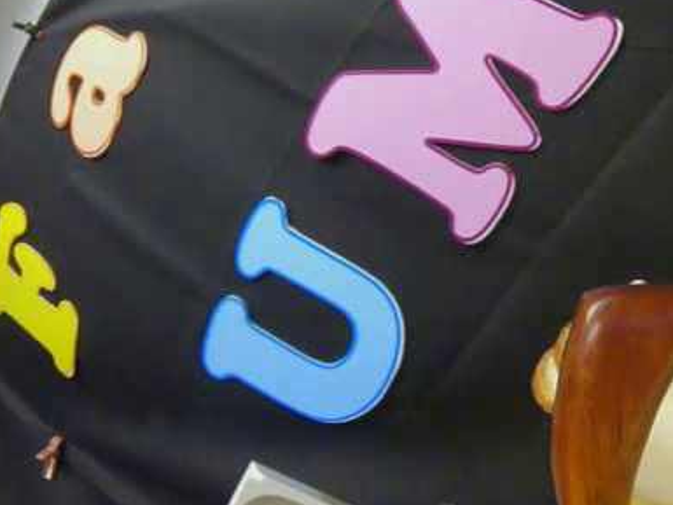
Operator: From where this photo was taken, how far away is the point at [591, 439]? Reply in plain English.
Robot: The distance from the camera to the point at [591, 439] is 92 mm.
Operator: The point at [497, 413]: less than 500 mm from camera?
Robot: no
Operator: From this vantage point, how far off is the point at [217, 39]? Reply in plain English.
Robot: From the viewpoint of this photo, the point at [217, 39] is 790 mm away.
Operator: What is the depth value of the point at [334, 142]? Reply in plain English.
Robot: The estimated depth of the point at [334, 142] from the camera is 746 mm.
